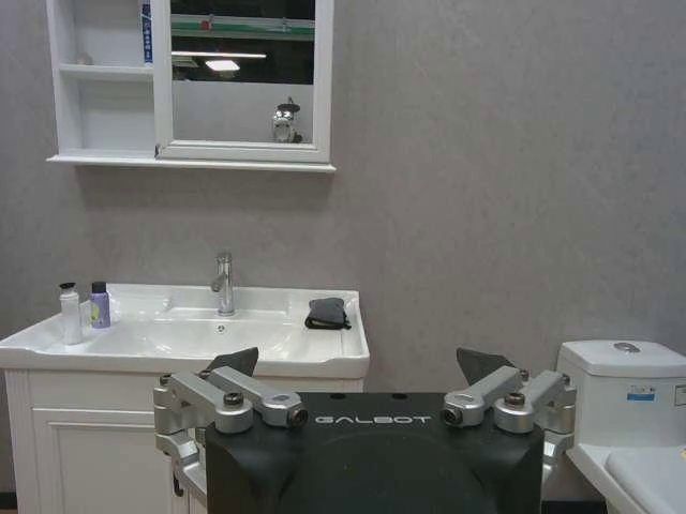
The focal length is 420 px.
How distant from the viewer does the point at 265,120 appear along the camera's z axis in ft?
3.872

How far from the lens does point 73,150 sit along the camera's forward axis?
45.96 inches

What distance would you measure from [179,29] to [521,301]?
4.180ft

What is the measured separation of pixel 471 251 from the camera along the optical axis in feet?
4.292

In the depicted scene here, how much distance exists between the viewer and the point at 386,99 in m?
1.230

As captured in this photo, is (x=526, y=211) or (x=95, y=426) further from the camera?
(x=526, y=211)

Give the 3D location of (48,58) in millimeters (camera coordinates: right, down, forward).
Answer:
(-835, -589, 1207)

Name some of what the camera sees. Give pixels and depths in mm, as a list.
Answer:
- dark cap [68,286]: 959 mm

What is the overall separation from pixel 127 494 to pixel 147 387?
286 millimetres

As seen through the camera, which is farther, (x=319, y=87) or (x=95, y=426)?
(x=319, y=87)

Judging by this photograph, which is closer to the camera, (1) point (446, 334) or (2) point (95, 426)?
(2) point (95, 426)

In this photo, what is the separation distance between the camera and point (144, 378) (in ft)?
2.909

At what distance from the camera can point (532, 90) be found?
1.225 metres

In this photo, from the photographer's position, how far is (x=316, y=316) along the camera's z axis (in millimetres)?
1166

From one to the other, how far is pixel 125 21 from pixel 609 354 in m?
1.695

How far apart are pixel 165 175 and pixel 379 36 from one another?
0.750 m

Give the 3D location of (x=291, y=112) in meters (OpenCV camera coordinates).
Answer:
(-0.129, -0.415, 1.173)

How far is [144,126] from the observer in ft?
4.075
